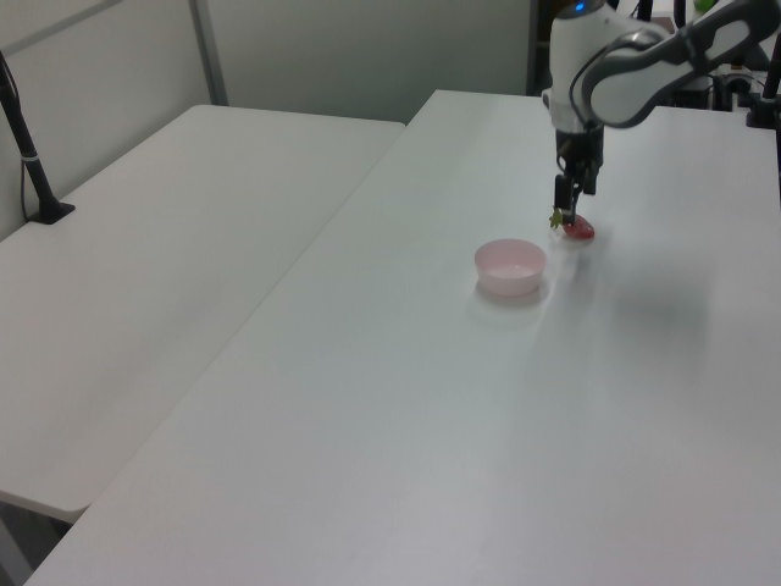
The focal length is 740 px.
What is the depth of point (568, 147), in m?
1.180
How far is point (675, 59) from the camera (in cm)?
93.9
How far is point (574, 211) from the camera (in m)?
1.238
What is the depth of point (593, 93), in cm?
100.5
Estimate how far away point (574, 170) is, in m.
1.198
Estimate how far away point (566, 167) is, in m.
1.204
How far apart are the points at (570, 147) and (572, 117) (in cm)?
5.6
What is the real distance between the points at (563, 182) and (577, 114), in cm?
11.3
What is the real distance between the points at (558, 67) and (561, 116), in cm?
7.9
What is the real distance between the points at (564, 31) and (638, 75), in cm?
14.9
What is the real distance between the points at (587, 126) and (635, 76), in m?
0.174
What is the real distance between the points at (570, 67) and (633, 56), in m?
0.121
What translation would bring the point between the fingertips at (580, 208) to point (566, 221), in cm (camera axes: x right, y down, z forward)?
-3.2, 2.7, -3.8
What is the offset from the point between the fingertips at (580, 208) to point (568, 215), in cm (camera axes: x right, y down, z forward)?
-3.3, 1.8, -4.8
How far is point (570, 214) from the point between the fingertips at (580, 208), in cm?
6.3
